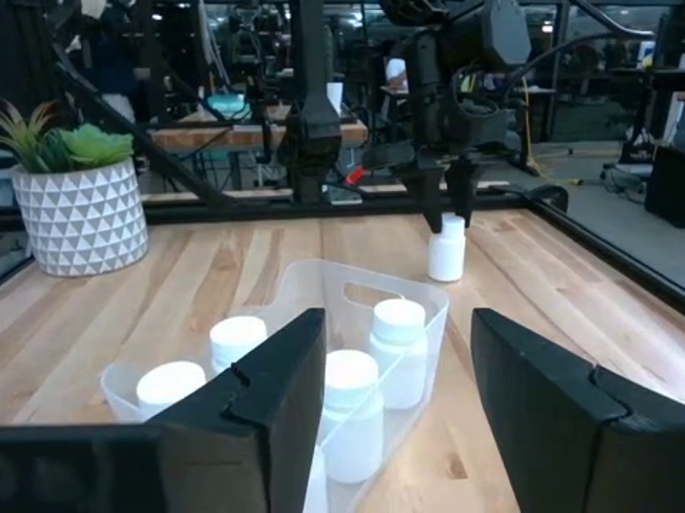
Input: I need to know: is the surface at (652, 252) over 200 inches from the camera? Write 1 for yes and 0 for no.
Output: 0
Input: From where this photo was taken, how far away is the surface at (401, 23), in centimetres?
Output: About 47 centimetres from the camera.
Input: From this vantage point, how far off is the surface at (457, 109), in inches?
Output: 18 inches.
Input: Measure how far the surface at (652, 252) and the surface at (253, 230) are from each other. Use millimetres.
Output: Best guess: 2569 millimetres.
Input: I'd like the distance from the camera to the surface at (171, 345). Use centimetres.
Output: Depth: 43 centimetres.
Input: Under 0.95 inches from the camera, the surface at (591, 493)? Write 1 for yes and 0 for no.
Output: 0
